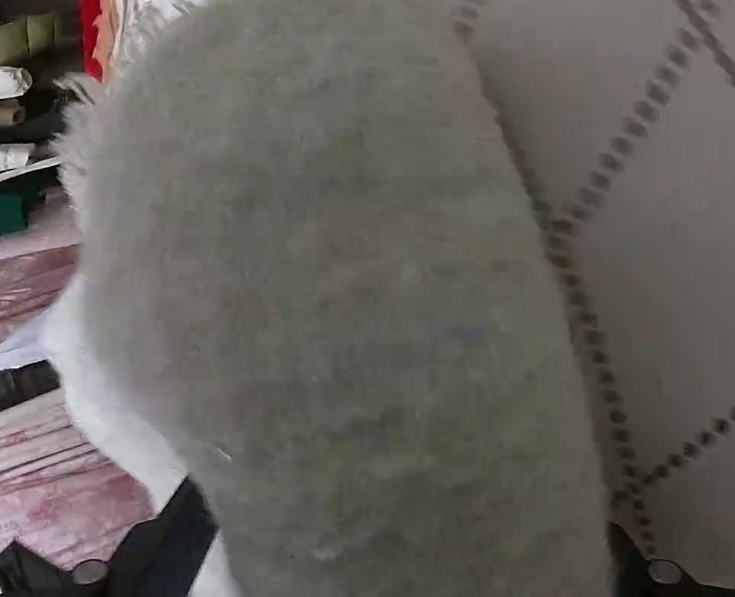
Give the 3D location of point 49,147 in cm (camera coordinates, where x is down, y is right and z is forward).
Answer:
(-56.3, -110.2, 125.4)

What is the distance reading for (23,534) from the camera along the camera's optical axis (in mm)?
1272

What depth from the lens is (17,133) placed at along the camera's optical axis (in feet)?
3.824

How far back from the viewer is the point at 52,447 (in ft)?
4.560

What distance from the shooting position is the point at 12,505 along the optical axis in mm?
1272

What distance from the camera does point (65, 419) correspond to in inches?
56.24

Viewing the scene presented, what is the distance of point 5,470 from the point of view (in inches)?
50.41

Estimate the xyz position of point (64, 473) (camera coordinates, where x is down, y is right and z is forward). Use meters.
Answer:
(0.641, -1.195, 1.401)

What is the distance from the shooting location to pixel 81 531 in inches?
55.38

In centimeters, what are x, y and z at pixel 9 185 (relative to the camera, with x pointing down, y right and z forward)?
(-44.4, -125.8, 122.0)

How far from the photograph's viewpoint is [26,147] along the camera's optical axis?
1.178 metres

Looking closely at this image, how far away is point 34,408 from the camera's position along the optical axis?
1378 mm
